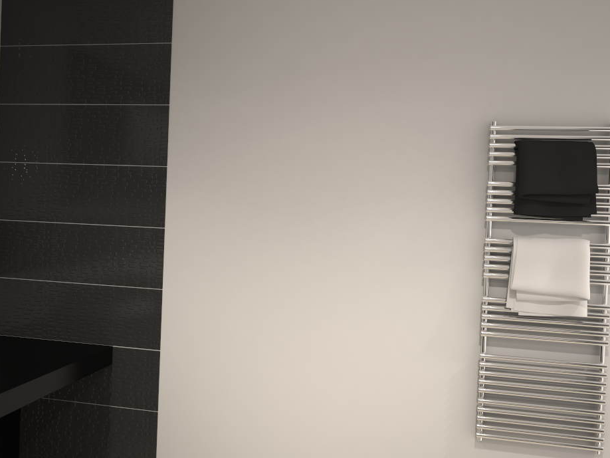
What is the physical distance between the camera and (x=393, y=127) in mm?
2461

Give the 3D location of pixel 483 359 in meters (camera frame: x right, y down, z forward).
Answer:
(0.72, 0.52, 2.39)

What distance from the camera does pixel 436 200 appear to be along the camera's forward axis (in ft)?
7.98

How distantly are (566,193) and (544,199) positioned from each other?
79 millimetres

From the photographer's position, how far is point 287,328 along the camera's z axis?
258cm

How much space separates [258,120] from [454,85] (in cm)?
84

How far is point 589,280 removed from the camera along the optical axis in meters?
2.28

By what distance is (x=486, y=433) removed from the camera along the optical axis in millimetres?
2419

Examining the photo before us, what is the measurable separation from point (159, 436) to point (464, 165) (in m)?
1.81

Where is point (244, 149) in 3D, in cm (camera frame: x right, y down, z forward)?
(-27, -35, 260)

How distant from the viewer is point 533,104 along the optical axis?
2.34 meters

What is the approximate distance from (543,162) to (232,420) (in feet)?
5.59

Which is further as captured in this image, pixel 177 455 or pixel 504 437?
pixel 177 455

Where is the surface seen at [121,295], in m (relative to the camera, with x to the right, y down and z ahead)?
(-0.85, 0.31, 2.74)

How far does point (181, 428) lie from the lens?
8.84 ft

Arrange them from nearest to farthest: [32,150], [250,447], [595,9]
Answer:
[595,9]
[250,447]
[32,150]

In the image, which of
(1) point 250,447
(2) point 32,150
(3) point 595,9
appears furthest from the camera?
(2) point 32,150

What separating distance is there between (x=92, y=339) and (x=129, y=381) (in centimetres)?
26

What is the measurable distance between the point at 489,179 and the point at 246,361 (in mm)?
1299

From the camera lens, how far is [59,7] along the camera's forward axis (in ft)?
9.06

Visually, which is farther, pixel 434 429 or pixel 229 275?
pixel 229 275

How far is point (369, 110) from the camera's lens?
97.6 inches

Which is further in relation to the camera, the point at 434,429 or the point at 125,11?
the point at 125,11
